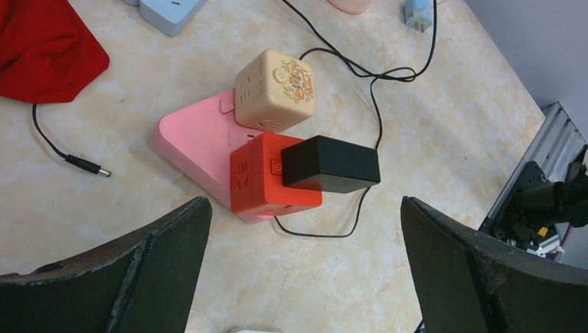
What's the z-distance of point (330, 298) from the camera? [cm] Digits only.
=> 35.7
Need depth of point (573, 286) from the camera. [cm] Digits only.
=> 5.4
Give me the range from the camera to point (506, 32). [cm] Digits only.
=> 67.6
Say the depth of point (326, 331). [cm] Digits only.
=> 34.6
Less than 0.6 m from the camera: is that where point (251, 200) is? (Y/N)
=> Y
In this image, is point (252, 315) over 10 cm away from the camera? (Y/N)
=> Y
